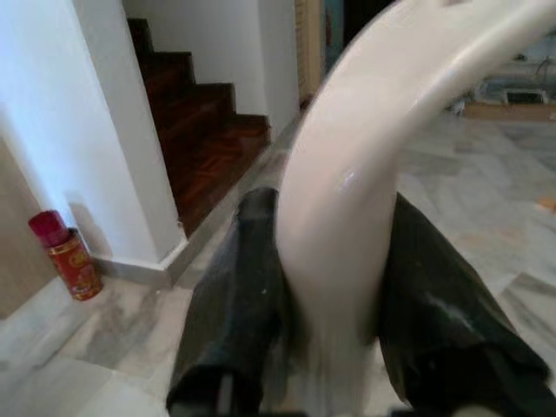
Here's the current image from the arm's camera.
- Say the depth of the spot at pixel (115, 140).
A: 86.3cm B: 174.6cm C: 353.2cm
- A: 86.3cm
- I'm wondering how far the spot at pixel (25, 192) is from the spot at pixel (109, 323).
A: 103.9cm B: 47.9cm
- B: 47.9cm
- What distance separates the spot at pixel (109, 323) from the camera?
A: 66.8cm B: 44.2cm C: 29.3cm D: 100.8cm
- D: 100.8cm
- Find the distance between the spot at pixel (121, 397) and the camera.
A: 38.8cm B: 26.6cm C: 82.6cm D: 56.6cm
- C: 82.6cm
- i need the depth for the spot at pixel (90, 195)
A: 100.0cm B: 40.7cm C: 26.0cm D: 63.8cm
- A: 100.0cm
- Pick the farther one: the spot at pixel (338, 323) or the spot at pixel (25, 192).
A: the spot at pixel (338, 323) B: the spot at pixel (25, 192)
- B: the spot at pixel (25, 192)
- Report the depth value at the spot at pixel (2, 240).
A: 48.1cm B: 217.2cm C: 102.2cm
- C: 102.2cm
